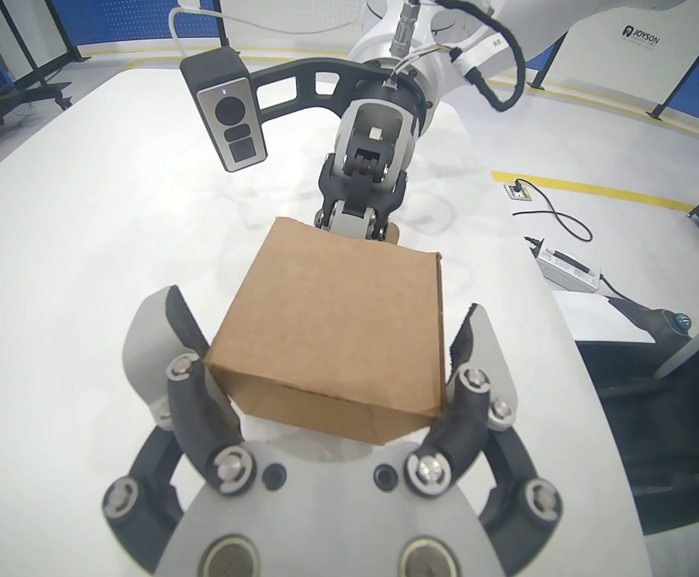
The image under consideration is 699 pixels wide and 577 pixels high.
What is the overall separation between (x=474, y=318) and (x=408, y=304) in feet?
0.093

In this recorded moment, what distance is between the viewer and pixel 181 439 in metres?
0.064

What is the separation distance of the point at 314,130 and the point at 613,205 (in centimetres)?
189.8

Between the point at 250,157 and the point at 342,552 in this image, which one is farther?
the point at 250,157

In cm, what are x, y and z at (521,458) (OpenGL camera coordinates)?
(5.2, -4.6, -6.9)

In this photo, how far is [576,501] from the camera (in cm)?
13.7

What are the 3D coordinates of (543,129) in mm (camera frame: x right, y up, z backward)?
(1521, 1191, -1787)

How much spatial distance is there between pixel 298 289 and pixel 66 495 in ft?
0.537

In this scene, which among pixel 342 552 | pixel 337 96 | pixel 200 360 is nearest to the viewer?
pixel 342 552

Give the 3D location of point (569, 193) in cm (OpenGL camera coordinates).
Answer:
(129.8, 54.9, -136.0)

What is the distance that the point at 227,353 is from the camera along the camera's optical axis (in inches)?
3.41

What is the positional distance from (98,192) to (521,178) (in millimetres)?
1807

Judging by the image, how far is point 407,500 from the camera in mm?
54

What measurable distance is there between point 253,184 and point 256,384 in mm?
237

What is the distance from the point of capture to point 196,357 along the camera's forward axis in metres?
0.083

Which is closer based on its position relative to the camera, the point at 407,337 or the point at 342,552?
the point at 342,552

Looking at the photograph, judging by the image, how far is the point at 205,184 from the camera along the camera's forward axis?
263 millimetres

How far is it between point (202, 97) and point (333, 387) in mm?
161

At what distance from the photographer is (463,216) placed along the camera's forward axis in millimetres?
275

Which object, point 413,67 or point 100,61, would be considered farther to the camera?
point 100,61

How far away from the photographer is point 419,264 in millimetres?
118

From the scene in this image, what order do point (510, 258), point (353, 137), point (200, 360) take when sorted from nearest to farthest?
point (200, 360), point (353, 137), point (510, 258)

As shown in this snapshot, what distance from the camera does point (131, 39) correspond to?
7.016ft
